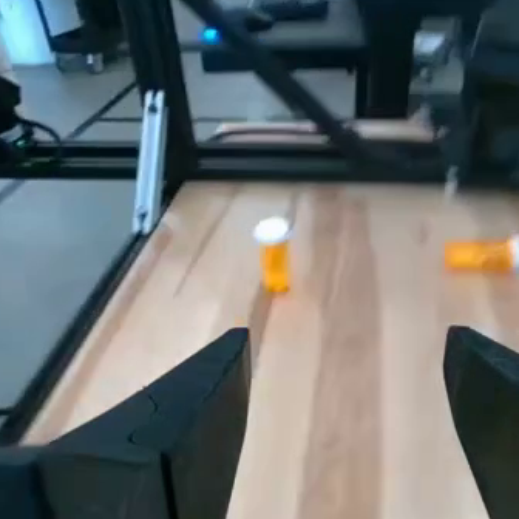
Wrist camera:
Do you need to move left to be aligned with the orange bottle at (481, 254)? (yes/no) No
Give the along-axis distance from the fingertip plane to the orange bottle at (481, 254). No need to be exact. About 12 in
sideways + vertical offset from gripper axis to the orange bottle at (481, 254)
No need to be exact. Right by 6 in, down by 4 in
